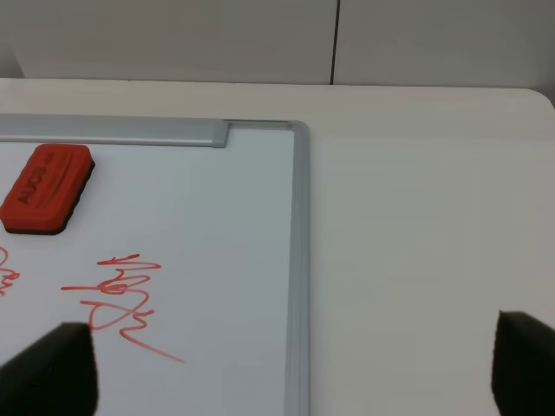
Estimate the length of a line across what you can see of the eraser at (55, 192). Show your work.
Physical size ~ 6.3 cm
Opposite edges: (19, 175), (76, 203)
Apparent size = sqrt((76 - 19)**2 + (203 - 175)**2) = 64 px
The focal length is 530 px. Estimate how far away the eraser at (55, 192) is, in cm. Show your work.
Distance = focal length * physical size / apparent size = 530 * 6.3 / 64 = 52.2 cm
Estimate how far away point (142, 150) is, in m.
0.562
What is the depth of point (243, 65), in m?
0.643
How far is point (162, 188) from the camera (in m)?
0.524
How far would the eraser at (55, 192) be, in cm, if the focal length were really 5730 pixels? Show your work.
Distance = focal length * physical size / apparent size = 5730 * 6.3 / 64 = 564.0 cm
